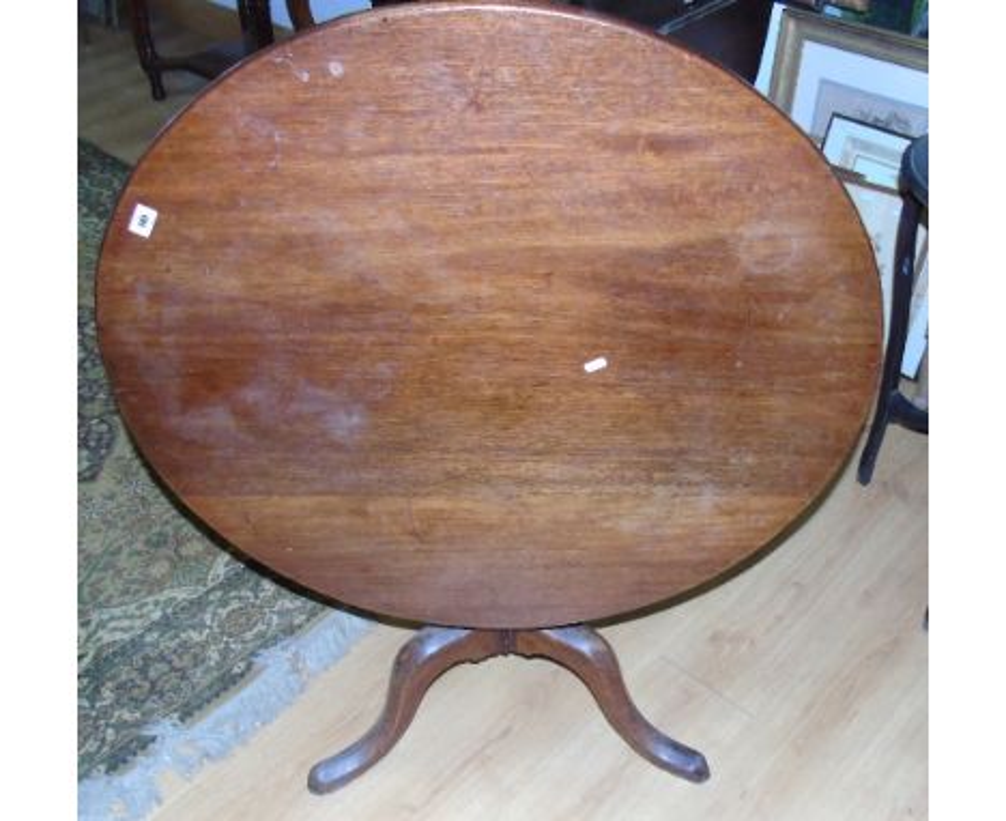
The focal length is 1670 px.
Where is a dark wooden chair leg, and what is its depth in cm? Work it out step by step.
Pixel: (895, 347)
Edge pixels: (869, 482), (914, 198)
Span in pixels = √((914 - 869)² + (482 - 198)²) = 288 px
Real span ≈ 45.9 cm
Distance from the camera = focal length × real span / span in pixels = 1670 × 45.9 / 288 = 266.2 cm
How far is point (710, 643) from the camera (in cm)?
250.4
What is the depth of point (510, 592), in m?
2.05
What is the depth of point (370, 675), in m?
2.46
